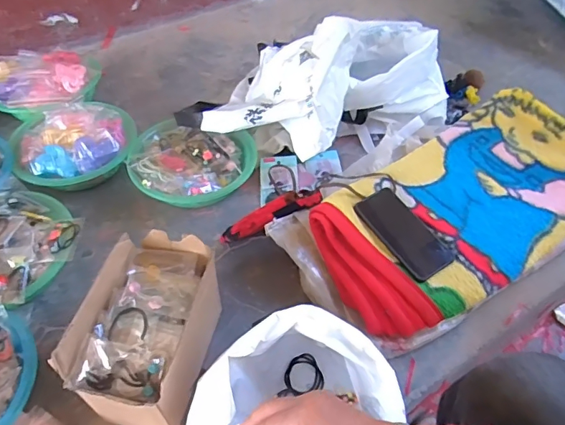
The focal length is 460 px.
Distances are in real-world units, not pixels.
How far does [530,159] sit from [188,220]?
0.642 meters

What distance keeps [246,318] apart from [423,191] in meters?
0.379

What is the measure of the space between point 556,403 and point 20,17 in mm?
1319

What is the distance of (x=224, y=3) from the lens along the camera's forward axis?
1.429 metres

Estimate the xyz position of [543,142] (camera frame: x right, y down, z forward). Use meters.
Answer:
(0.479, -0.129, 0.847)

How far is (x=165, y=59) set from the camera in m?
1.250

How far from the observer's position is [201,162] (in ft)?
2.923

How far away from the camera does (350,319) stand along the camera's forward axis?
71.5 cm

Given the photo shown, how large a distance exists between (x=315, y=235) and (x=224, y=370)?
292 mm

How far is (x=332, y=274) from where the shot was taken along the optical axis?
2.376 ft

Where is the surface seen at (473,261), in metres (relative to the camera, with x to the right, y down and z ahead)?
(0.300, 0.077, 0.723)

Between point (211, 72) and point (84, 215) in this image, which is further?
point (211, 72)

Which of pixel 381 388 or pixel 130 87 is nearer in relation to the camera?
pixel 381 388

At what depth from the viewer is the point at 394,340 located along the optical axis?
0.691 meters

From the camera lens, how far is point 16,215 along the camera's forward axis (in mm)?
759

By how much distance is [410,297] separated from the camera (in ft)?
2.250

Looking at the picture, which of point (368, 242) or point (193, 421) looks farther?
point (368, 242)

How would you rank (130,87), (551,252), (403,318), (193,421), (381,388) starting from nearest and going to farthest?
(193,421)
(381,388)
(403,318)
(551,252)
(130,87)

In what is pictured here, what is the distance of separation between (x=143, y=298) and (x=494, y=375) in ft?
1.296

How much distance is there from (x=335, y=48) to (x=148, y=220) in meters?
0.475

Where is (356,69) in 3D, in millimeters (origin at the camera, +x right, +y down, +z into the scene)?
(181, -347, 1124)

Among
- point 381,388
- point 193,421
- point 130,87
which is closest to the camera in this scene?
point 193,421

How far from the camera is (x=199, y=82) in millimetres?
1175
